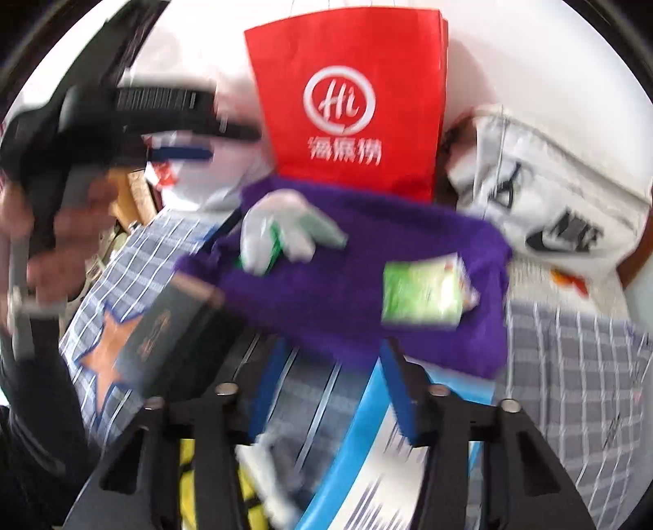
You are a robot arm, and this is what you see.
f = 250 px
Query: What is the position of the white glove expressed in the camera frame? Axes: x right, y down, z forward. Answer in millimetres.
Result: (-54, -61, 262)
Query: Could you estimate the x, y, z coordinates of the green-and-white packet relative to the camera? I'd like them in millimetres, and the axes are x right, y down, z forward.
Result: (79, 14, 217)
